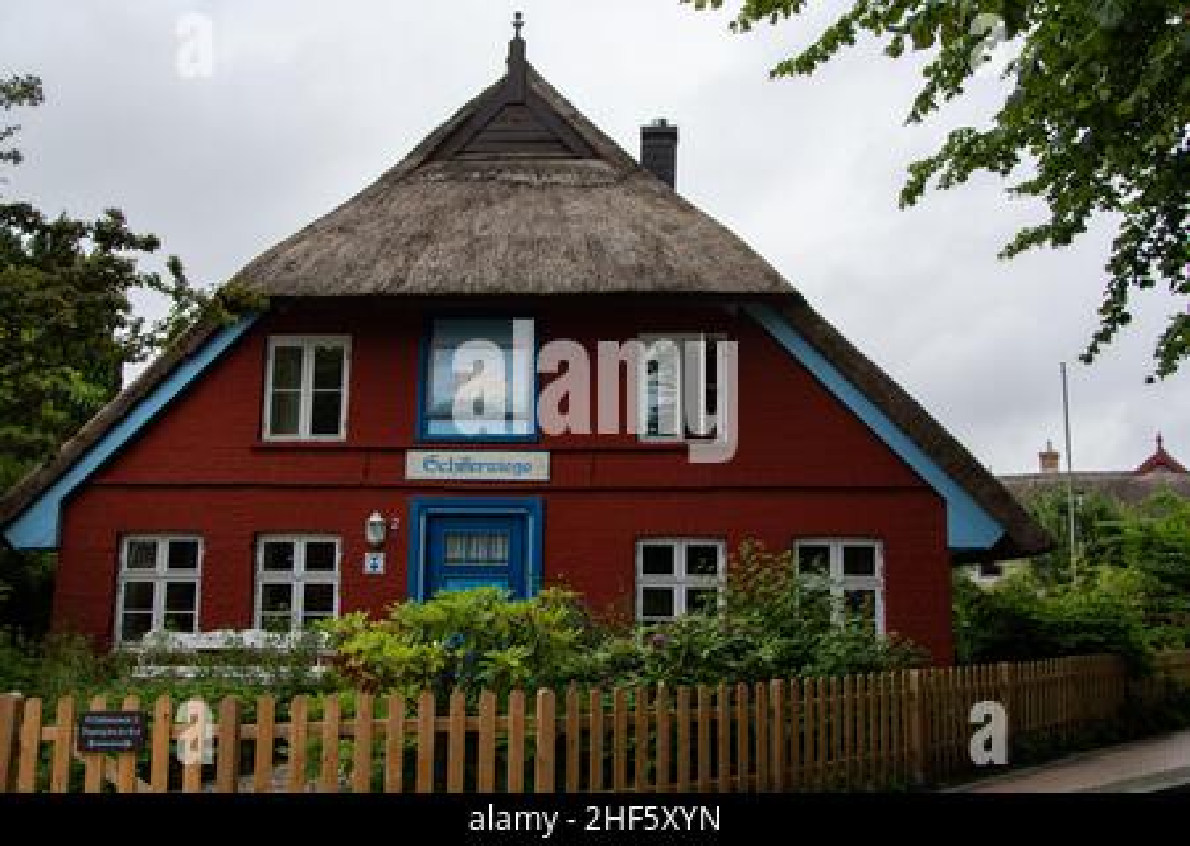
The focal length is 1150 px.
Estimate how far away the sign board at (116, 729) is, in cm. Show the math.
Edges: (78, 730), (147, 733)
Real span ≈ 36.5 cm
Span in the image = √((147 − 78)² + (733 − 730)²) = 69 px
Distance from the camera = focal length × real span ÷ span in the image = 1150 × 36.5 ÷ 69 = 608.3 cm
